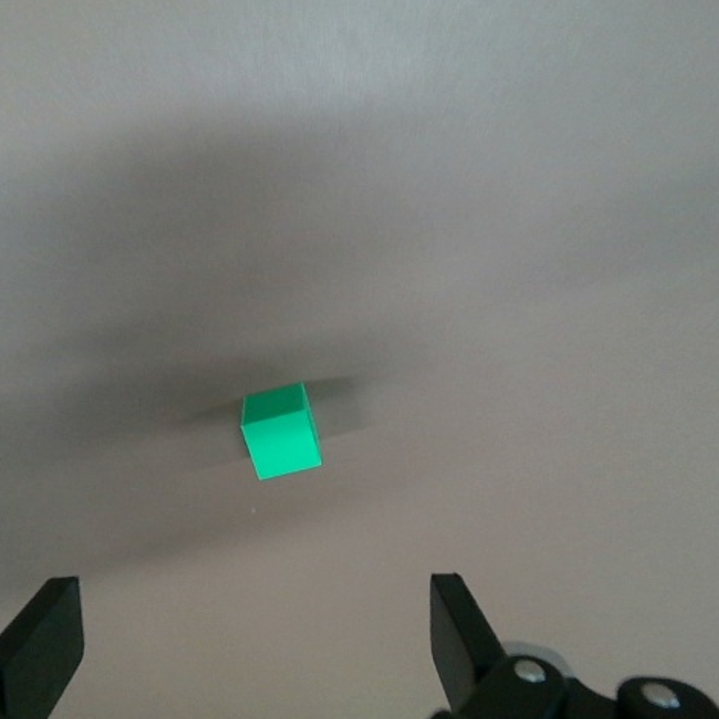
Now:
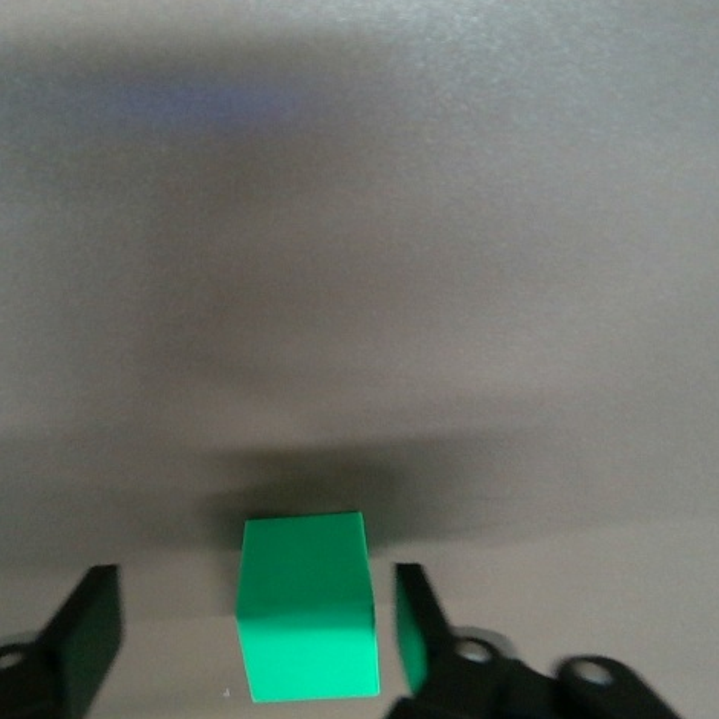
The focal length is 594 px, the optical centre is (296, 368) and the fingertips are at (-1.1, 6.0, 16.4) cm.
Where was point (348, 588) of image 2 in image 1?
[294, 407]
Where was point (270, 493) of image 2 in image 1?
[252, 380]
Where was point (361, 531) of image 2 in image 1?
[303, 390]
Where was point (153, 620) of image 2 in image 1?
[195, 470]
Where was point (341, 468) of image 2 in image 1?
[291, 361]
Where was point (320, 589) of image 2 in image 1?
[280, 410]
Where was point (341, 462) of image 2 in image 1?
[291, 357]
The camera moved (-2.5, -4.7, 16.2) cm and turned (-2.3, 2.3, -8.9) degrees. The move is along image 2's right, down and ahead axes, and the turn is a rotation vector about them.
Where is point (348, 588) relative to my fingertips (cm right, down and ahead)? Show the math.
Match in image 1: (294, 407)
Lens distortion: small
Corrected for the turn = (294, 407) rotated by (2.3, -2.3, 8.9) degrees = (266, 381)
Disparity in y = 381 − 588 = -207 px
Pixels from centre = 381 − 368 = 13 px
Depth = (focal length × move down − pixels from centre × move ahead) ÷ disparity = (594 × (-4.7) − 13 × 16.2) ÷ (-207) = (-2791.8 − 210.6) ÷ (-207) = -3002.4 ÷ (-207) = 14.5 cm
Right of the camera = (x − centre x) × depth ÷ focal length = (348 − 296) × 14.5 ÷ 594 = 1.3 cm
Down from the camera = (y − centre y) × depth ÷ focal length = (588 − 368) × 14.5 ÷ 594 = 5.4 cm
Offset = (right, down, depth) − fingertips = (1.3, 5.4, 14.5) − (-1.1, 6.0, 16.4) = (2.4, -0.6, -1.9) cm
Between the fingers? maybe
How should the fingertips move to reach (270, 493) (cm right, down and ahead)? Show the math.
Match in image 1: (252, 380)
Lens distortion: small
Corrected for the turn = (252, 380) rotated by (2.3, -2.3, 8.9) degrees = (229, 347)
Disparity in y = 347 − 493 = -146 px
Pixels from centre = 347 − 368 = -21 px
Depth = (focal length × move down − pixels from centre × move ahead) ÷ disparity = (594 × (-4.7) − (-21) × 16.2) ÷ (-146) = (-2791.8 − (-340.2)) ÷ (-146) = -2451.6 ÷ (-146) = 16.8 cm
Right of the camera = (x − centre x) × depth ÷ focal length = (270 − 296) × 16.8 ÷ 594 = -0.7 cm
Down from the camera = (y − centre y) × depth ÷ focal length = (493 − 368) × 16.8 ÷ 594 = 3.5 cm
Offset = (right, down, depth) − fingertips = (-0.7, 3.5, 16.8) − (-1.1, 6.0, 16.4) = (0.4, -2.5, 0.4) cm
Between the fingers? no
